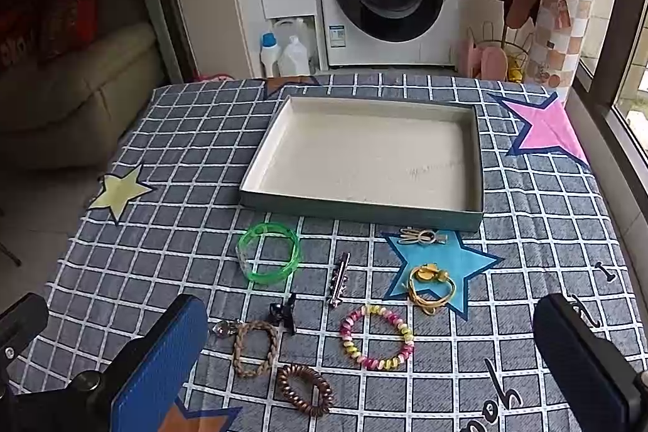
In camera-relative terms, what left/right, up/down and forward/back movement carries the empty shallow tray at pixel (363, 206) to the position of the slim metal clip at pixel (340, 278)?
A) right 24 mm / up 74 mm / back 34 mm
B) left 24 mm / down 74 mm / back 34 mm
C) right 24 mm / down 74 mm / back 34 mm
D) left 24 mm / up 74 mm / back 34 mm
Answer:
B
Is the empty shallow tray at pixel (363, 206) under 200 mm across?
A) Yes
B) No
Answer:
B
